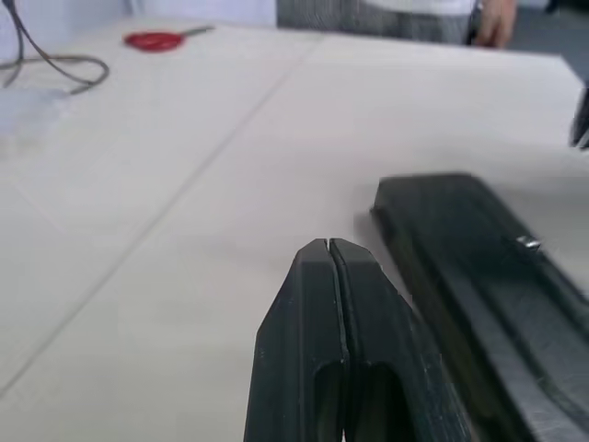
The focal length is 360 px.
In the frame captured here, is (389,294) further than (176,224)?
No

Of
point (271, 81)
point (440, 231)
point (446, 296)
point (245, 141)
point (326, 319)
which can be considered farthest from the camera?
point (271, 81)

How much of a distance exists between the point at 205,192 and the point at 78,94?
256 millimetres

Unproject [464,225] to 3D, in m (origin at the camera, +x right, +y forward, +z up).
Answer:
(0.107, 0.228, -0.002)

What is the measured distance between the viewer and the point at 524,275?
0.195 metres

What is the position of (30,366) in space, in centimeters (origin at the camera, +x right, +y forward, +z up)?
(-13.5, 18.3, -7.4)

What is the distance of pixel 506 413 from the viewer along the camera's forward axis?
0.145 metres

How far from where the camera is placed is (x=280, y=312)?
6.9 centimetres

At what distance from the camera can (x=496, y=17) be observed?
71.3cm

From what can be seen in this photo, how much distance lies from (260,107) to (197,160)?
0.409 feet

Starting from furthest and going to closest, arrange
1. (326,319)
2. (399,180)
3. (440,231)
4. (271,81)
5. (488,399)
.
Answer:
(271,81) > (399,180) > (440,231) > (488,399) > (326,319)

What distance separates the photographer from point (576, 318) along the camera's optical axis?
0.175 metres

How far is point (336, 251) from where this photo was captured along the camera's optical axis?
79mm

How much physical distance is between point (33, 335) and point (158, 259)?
0.078 m

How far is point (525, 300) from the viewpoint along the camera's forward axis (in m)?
0.182

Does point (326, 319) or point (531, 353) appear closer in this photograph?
point (326, 319)

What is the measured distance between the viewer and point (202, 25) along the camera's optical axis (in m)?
0.708

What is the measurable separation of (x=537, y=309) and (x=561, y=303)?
0.050 ft

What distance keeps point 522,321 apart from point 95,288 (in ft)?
0.775

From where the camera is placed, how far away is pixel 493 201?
9.70 inches

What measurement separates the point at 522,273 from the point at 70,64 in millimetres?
576

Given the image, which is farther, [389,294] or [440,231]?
[440,231]

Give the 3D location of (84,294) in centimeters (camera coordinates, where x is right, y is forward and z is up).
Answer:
(-12.7, 21.7, -4.4)
